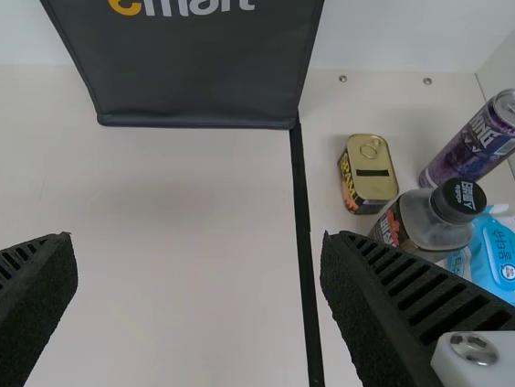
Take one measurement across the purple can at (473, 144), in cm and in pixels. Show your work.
True span ~ 5.8 cm
Endpoints: (460, 131), (497, 166)
Span in pixels = sqrt((497 - 460)**2 + (166 - 131)**2) = 51 px
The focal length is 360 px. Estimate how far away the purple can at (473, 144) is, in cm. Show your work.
Depth = focal length * true span / span in pixels = 360 * 5.8 / 51 = 40.9 cm
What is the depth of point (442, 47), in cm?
55.8
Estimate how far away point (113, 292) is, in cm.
43.8
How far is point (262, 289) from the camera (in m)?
0.442
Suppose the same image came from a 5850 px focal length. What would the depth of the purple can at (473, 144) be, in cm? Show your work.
Depth = focal length * true span / span in pixels = 5850 * 5.8 / 51 = 665.3 cm
